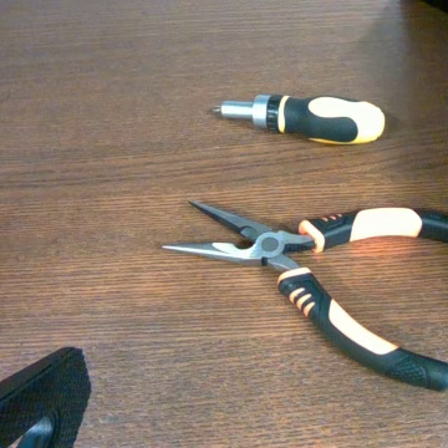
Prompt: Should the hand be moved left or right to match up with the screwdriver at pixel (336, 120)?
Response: Right, no doubt.

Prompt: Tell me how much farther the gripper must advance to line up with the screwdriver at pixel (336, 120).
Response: I'd say 183mm.

